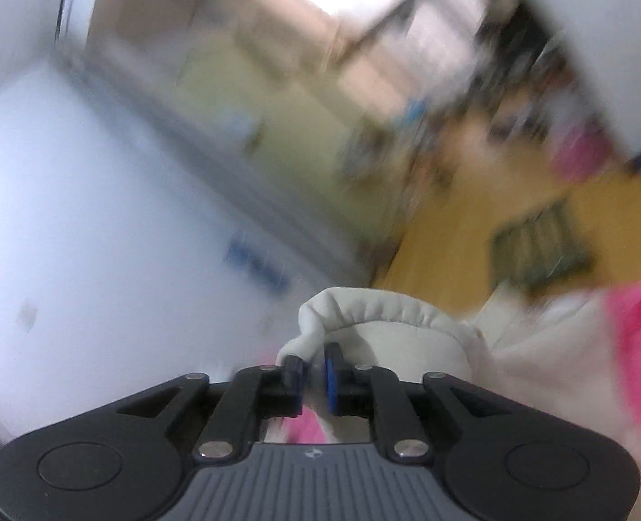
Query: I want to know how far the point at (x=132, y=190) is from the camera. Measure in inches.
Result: 56.9 inches
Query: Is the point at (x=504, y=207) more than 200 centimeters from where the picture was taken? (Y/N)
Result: N
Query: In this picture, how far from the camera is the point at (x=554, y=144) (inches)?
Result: 41.2 inches
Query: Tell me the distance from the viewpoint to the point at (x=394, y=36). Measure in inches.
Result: 83.1 inches
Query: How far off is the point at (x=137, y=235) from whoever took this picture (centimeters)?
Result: 141.7 centimeters
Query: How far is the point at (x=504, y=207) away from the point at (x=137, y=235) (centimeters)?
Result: 168.9 centimeters
